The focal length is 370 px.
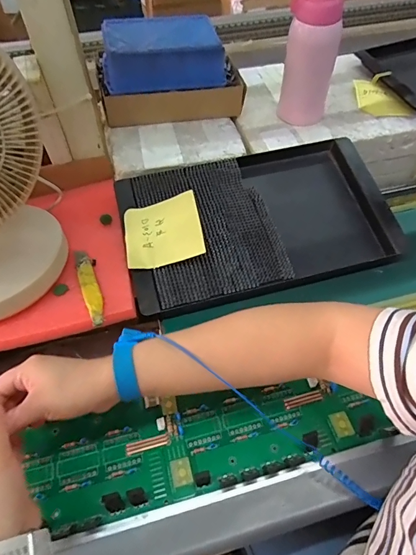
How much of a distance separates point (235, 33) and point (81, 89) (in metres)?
0.744

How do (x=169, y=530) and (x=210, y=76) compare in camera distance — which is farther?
(x=210, y=76)

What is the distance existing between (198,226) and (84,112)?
235mm

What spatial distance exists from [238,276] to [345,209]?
21.6cm

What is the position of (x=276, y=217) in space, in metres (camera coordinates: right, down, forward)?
(0.101, -0.088, 0.550)

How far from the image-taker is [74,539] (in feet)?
1.111

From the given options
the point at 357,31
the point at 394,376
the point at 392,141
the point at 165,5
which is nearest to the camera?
the point at 394,376

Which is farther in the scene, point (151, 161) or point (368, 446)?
point (151, 161)

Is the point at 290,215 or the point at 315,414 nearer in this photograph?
the point at 315,414

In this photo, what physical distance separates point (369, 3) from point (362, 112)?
712 millimetres

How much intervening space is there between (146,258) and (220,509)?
29.3 cm

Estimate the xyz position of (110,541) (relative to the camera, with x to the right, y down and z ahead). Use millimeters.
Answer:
(-89, 241, 341)

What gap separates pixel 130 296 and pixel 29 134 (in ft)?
0.688

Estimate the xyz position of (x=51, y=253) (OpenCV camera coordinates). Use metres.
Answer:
(-0.198, -0.030, 0.475)

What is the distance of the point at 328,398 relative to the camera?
0.424 meters

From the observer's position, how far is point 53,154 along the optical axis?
1.836 ft

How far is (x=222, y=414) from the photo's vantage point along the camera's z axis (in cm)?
41.7

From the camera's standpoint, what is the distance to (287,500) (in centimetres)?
36.0

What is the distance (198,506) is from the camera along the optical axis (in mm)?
357

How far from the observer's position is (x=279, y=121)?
656 millimetres

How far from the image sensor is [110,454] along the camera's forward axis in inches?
15.50

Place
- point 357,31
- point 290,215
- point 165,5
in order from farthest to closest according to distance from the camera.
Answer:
point 165,5 → point 357,31 → point 290,215

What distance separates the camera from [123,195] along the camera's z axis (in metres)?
0.542
